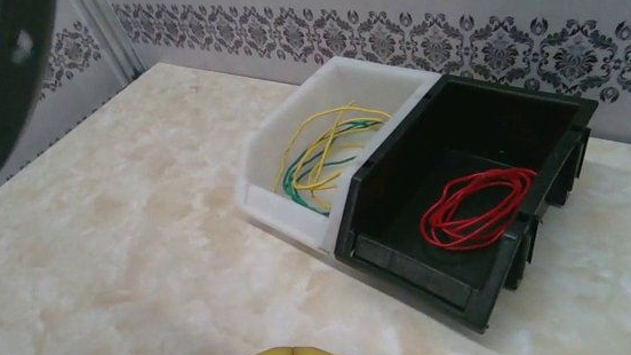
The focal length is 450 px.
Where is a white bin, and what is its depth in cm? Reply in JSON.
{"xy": [393, 91], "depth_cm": 42.3}
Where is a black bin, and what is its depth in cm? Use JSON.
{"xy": [469, 126], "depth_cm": 39.8}
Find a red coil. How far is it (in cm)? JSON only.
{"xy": [472, 234], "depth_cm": 34.0}
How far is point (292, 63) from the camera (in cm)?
57.8
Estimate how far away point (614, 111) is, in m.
0.376
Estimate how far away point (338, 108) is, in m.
0.433
